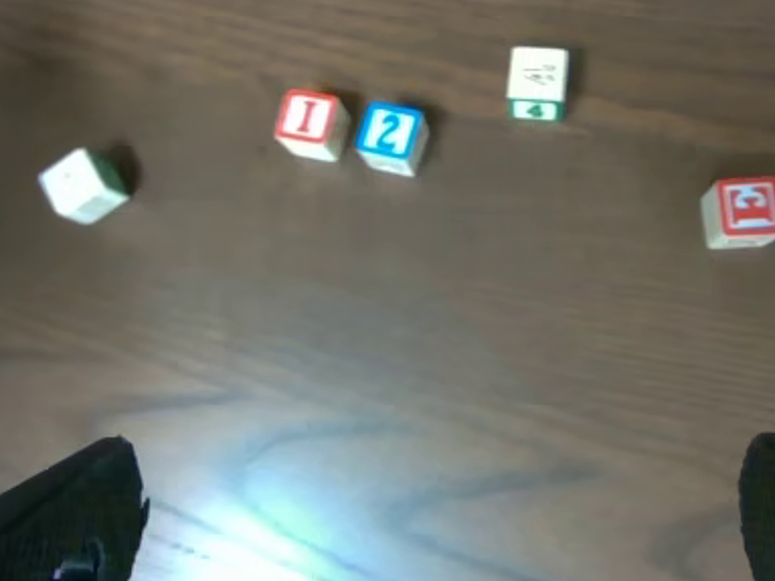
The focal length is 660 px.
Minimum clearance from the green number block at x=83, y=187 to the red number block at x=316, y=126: 4 inches
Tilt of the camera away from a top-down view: 14°
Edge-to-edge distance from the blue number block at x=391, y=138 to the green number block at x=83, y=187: 6 inches
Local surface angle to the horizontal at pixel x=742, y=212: 0°
